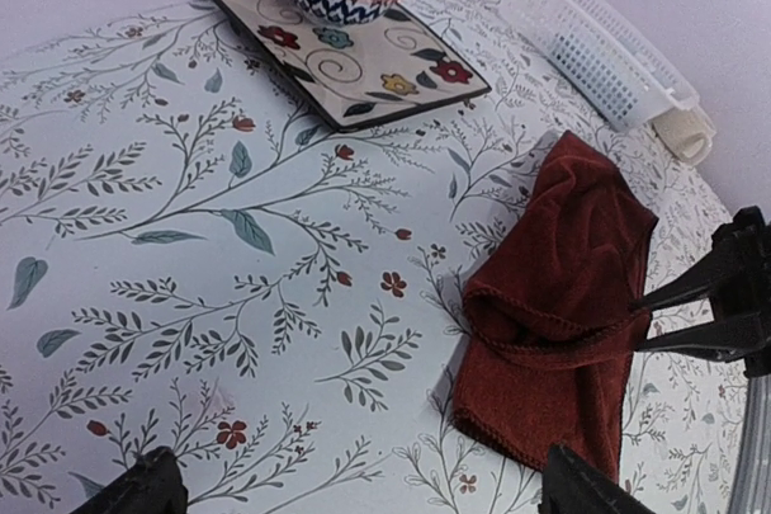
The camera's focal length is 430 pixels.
Looking down the gripper's axis, the fingertips are behind the red towel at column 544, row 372 by 13.7 cm.
With respect to the fingers, the red towel is located on the right.
